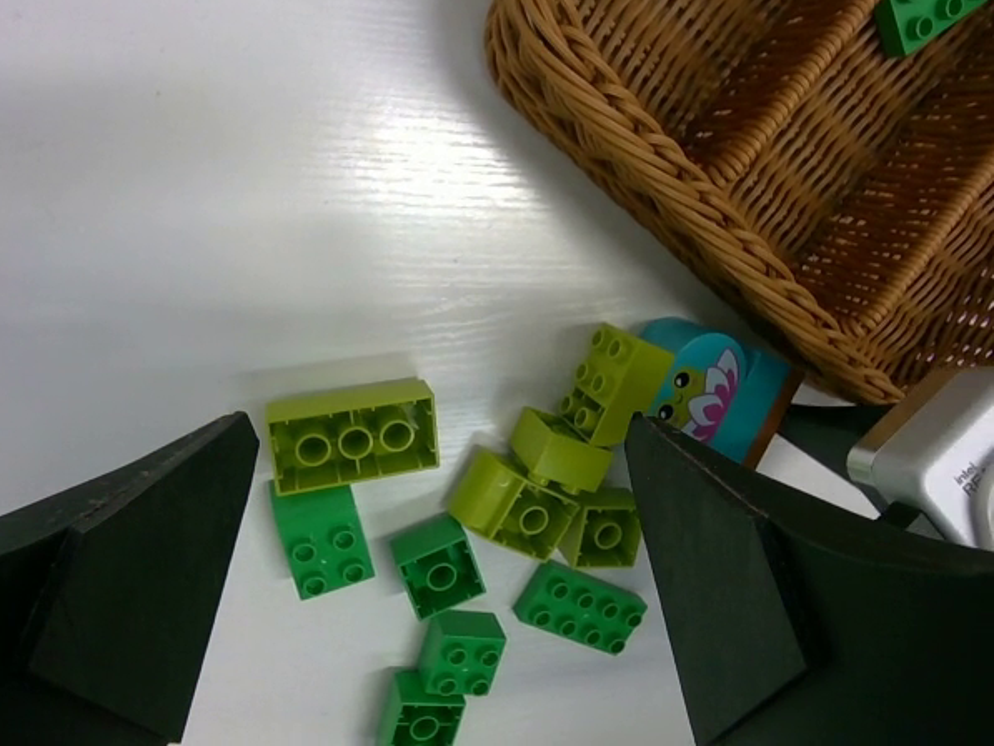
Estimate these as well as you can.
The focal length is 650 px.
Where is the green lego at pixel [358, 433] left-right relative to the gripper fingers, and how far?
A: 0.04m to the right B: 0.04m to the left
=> B: 0.04m to the left
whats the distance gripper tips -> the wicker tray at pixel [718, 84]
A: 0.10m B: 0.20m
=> B: 0.20m
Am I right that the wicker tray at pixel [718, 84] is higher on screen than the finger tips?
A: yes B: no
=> A: yes
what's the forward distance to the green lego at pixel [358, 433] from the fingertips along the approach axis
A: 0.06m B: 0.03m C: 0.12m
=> A: 0.06m
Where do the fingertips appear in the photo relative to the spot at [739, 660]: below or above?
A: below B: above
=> B: above
